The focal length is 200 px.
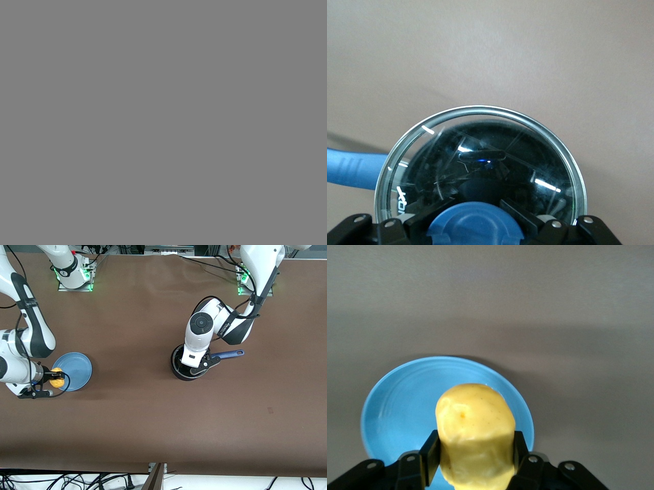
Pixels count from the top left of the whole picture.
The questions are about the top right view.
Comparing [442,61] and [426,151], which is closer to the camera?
[426,151]

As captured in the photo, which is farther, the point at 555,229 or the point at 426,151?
the point at 426,151

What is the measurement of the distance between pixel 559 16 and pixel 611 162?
0.195 m

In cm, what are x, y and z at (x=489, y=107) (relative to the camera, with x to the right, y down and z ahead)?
(-0.2, -1.4, 16.8)

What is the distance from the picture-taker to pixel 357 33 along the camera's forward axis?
25.1 centimetres

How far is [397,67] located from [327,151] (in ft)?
0.409

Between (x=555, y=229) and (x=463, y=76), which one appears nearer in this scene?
(x=555, y=229)

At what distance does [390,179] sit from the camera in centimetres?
16.8

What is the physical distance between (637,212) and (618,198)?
0.107ft

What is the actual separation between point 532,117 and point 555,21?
0.119 metres

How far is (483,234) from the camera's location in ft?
0.380

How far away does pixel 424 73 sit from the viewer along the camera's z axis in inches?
9.94

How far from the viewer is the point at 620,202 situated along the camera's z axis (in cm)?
25.8

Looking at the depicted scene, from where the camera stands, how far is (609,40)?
0.236m

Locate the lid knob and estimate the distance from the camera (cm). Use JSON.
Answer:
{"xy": [475, 224], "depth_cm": 11.6}

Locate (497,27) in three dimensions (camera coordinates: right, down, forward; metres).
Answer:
(0.006, -0.119, 0.242)

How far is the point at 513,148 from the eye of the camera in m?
0.170

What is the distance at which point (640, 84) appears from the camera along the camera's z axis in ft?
0.788
